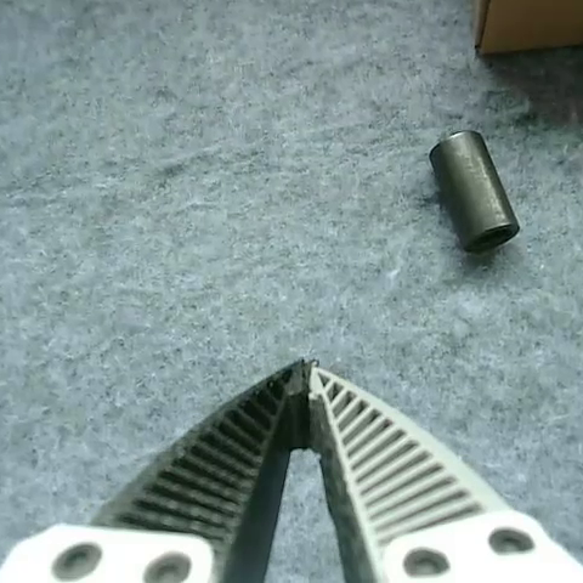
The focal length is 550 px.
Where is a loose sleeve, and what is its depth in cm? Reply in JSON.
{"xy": [476, 191], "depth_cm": 16.4}
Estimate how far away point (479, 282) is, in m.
0.17
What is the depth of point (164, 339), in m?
0.18
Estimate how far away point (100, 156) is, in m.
0.20
